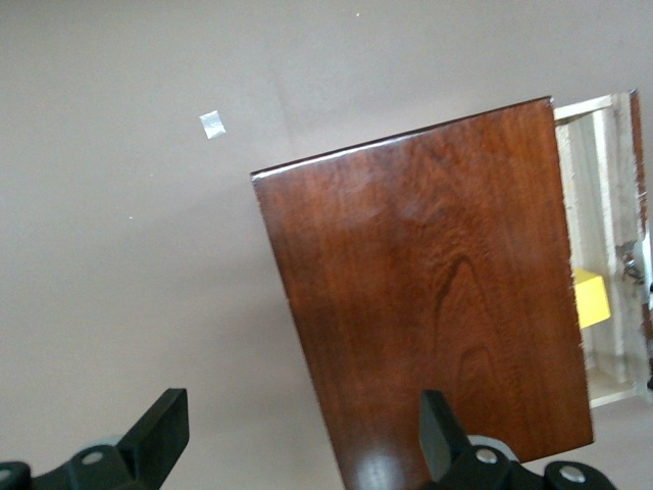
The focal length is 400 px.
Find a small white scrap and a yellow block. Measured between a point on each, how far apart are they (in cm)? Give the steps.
Small white scrap: at (211, 123), depth ≈ 50.8 cm
Yellow block: at (593, 306), depth ≈ 40.8 cm
Difference across the image ≈ 48.1 cm
Depth difference = 50.8 - 40.8 = 10.0 cm
Total distance = √(difference across the image² + depth difference²) = √(48.1² + 10.0²) = 49.1 cm
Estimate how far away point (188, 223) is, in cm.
53.2
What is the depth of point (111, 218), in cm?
52.5
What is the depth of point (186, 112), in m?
0.503
